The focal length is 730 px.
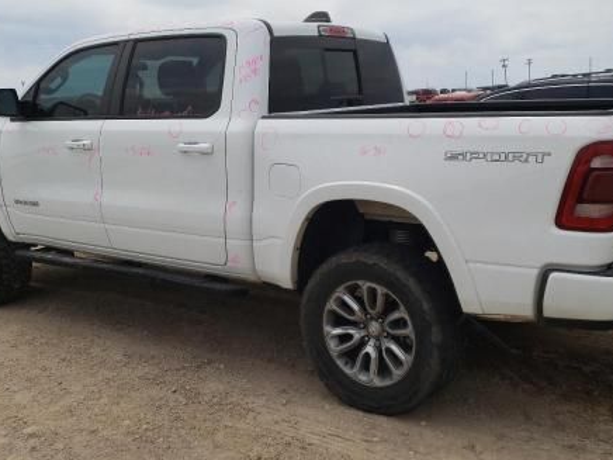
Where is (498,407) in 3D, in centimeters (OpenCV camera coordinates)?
(100, 92, 379)

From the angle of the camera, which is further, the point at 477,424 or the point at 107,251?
the point at 107,251

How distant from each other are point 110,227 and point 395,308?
2.05m

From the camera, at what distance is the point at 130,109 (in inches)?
180

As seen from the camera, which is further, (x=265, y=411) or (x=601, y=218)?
(x=265, y=411)

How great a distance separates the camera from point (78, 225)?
16.2ft

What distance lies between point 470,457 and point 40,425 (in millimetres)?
2150

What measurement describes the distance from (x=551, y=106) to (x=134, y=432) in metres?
2.82

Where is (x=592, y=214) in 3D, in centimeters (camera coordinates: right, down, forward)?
(115, -6, 292)

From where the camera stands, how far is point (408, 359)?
3539mm

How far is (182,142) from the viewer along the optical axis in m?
4.17

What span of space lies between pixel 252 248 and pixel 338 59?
141 cm

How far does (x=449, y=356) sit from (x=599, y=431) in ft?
2.68

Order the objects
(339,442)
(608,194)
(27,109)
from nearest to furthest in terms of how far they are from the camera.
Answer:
(608,194)
(339,442)
(27,109)

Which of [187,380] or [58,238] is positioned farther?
[58,238]

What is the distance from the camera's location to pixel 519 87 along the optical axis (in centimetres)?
1238

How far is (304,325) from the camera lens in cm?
387

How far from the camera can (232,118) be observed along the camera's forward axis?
3997 millimetres

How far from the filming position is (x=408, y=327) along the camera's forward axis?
3.56 metres

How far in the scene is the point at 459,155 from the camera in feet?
10.4

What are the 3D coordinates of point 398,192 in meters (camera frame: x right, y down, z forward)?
(0.42, -0.17, 3.36)

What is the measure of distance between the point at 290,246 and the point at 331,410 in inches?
34.5

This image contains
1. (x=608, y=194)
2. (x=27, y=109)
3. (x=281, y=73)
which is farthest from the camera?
(x=27, y=109)
